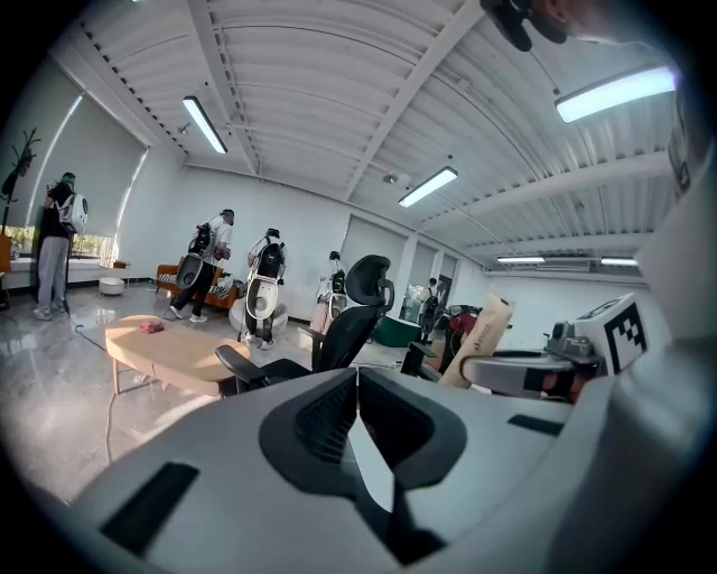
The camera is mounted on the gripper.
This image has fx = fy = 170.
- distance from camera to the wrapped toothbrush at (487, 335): 0.5 feet.
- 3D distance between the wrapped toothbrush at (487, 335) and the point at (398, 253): 13.3 feet.
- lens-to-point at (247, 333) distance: 6.9 feet.
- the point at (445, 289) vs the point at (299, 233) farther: The point at (445, 289).
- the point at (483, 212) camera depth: 7.5 feet.
